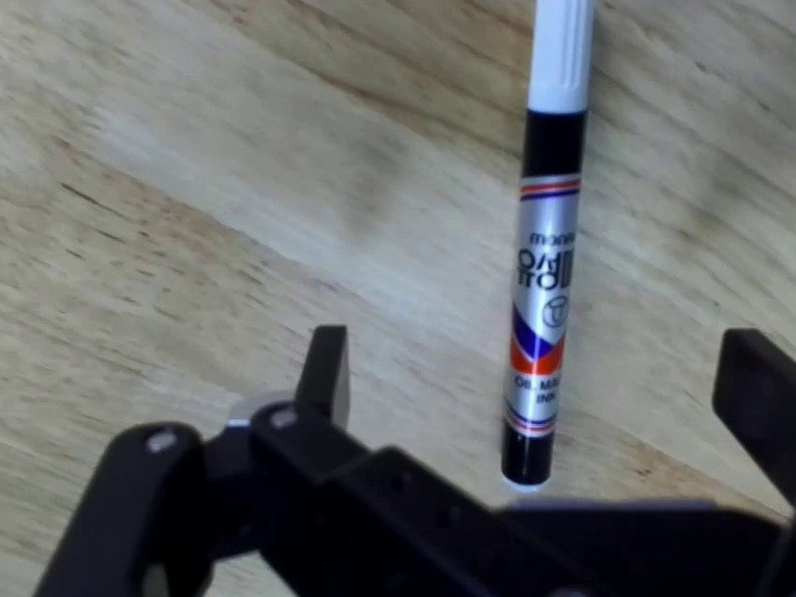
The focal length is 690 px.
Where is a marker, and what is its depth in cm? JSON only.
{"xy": [547, 237], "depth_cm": 17.9}
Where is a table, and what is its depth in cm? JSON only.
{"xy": [84, 114], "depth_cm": 18.7}
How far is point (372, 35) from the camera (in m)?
0.175
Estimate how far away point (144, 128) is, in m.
0.188
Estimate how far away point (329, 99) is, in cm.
18.2
